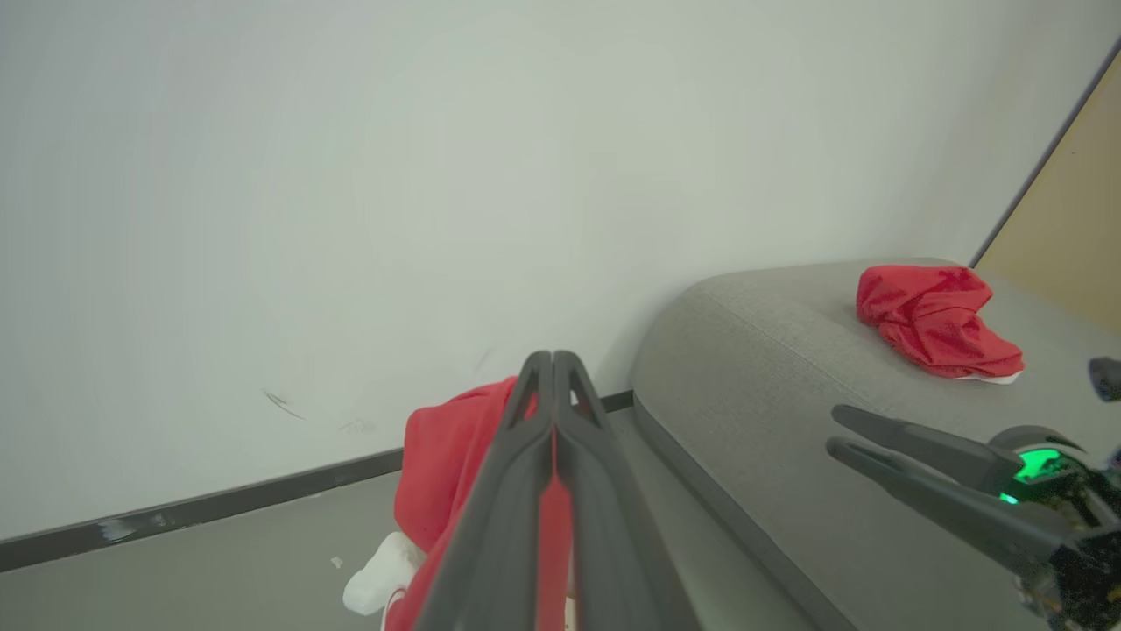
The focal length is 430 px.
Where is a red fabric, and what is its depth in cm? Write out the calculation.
Pixel: (920, 303)
Endpoints: (940, 267), (940, 375)
Span in pixels = 375 − 267 = 108 px
Real span ≈ 12.1 cm
Distance = focal length × real span / span in pixels = 430 × 12.1 / 108 = 48.2 cm
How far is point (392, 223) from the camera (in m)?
0.436
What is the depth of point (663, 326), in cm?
67.5
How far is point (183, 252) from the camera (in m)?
0.359
